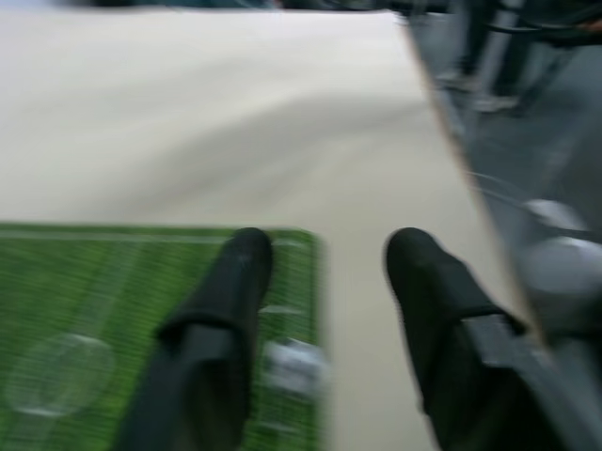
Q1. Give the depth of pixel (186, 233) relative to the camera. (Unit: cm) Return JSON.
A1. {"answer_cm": 23.0}

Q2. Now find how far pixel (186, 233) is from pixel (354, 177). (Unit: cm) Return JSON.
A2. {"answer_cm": 12.7}

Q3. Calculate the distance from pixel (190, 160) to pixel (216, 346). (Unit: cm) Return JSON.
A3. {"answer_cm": 25.0}

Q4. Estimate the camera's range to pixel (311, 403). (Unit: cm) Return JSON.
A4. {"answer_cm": 15.0}

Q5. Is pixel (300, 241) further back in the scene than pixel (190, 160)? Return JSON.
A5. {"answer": false}

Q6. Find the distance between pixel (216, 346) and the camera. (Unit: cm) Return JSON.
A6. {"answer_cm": 7.3}

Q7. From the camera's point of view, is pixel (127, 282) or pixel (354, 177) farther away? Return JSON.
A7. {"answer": "pixel (354, 177)"}

